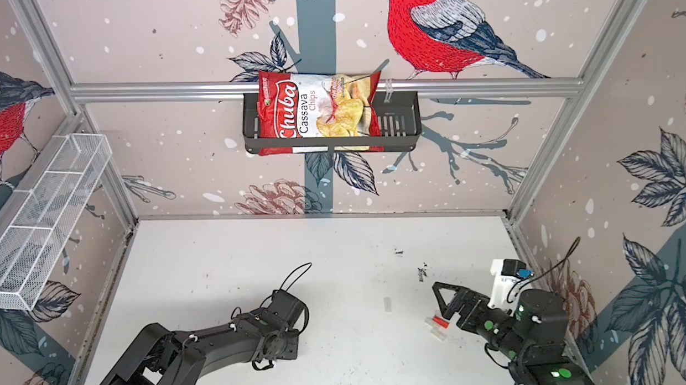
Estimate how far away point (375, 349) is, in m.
0.956
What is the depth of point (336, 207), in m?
1.265
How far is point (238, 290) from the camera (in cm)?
107.0
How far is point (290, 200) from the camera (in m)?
1.237
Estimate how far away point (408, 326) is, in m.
0.994
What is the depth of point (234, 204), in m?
1.251
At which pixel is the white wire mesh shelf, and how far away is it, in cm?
(36, 236), 77.0 cm
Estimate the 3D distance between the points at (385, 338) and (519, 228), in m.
0.625
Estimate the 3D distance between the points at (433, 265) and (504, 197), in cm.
34.8
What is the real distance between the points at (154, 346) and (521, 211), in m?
1.153
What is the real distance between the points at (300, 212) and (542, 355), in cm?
81.9
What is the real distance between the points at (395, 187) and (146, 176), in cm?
73.6
